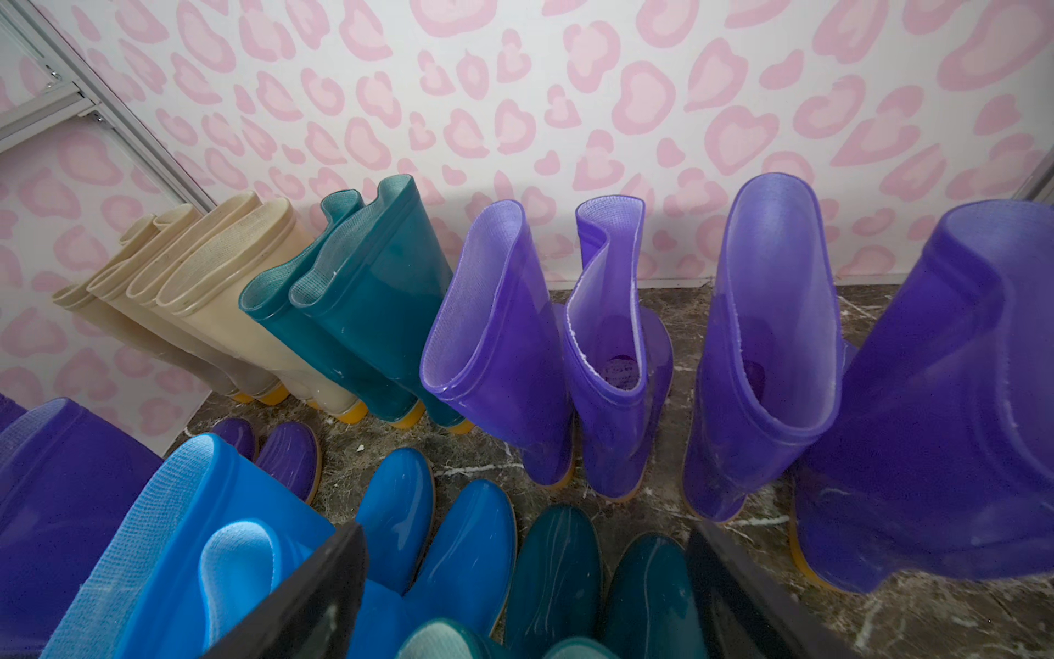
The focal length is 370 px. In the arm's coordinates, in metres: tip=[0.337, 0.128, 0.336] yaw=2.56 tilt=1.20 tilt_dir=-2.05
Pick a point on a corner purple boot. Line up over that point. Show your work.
Corner purple boot: pixel (492, 362)
Spot straight below the gripper: (610, 638)
Error right in the picture: about -0.039 m
Error up in the picture: about 0.112 m
Picture right, in the arm's axes = (cos(yaw), sin(yaw)) = (cos(2.56), sin(2.56)) = (-0.836, 0.549)
Picture up, in the arm's axes = (-sin(yaw), cos(yaw)) = (-0.549, -0.836)
Move = error right * picture right + error up * picture up = -0.039 * (-0.836, 0.549) + 0.112 * (-0.549, -0.836) = (-0.029, -0.115) m
Target = tip + move = (0.337, 0.128) + (-0.029, -0.115) = (0.308, 0.013) m
Length of the move = sqrt((-0.029)^2 + (-0.115)^2) = 0.119 m
Already lined up (within 0.02 m)? 0.119 >= 0.02, so no
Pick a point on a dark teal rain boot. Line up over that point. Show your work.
Dark teal rain boot: pixel (371, 291)
Spot straight below the gripper: (610, 638)
Error right in the picture: about -0.160 m
Error up in the picture: about 0.211 m
Picture right, in the arm's axes = (cos(yaw), sin(yaw)) = (cos(2.56), sin(2.56)) = (-0.836, 0.549)
Picture up, in the arm's axes = (-sin(yaw), cos(yaw)) = (-0.549, -0.836)
Move = error right * picture right + error up * picture up = -0.160 * (-0.836, 0.549) + 0.211 * (-0.549, -0.836) = (0.018, -0.264) m
Target = tip + move = (0.337, 0.128) + (0.018, -0.264) = (0.355, -0.136) m
Length of the move = sqrt(0.018^2 + (-0.264)^2) = 0.265 m
Already lined up (within 0.02 m)? 0.265 >= 0.02, so no
